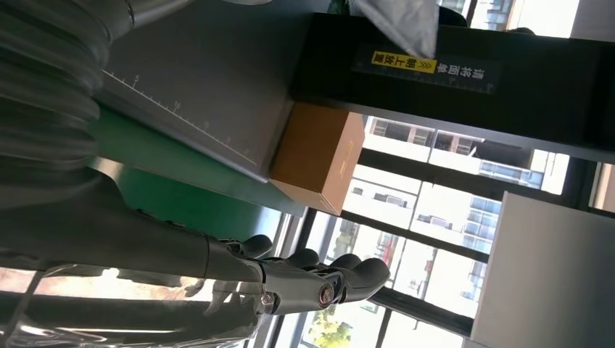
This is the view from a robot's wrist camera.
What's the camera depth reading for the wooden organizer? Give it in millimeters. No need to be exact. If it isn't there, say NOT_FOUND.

NOT_FOUND

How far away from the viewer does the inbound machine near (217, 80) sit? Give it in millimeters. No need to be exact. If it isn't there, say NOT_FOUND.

Somewhere near 328 mm.

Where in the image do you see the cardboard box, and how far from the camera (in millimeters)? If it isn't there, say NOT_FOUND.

(320, 156), 527 mm

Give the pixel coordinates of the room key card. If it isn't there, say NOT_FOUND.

NOT_FOUND

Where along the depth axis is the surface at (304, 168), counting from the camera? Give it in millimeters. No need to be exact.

Roughly 525 mm from the viewpoint.

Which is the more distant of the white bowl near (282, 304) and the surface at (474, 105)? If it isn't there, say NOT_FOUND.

NOT_FOUND

